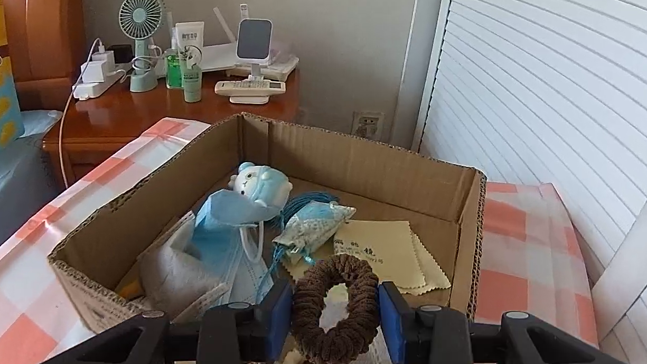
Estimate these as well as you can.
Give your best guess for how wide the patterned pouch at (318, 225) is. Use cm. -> 3.4 cm
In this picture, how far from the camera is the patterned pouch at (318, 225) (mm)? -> 306 mm
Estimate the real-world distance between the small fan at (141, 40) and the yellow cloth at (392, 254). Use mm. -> 697 mm
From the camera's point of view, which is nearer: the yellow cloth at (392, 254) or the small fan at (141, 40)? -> the yellow cloth
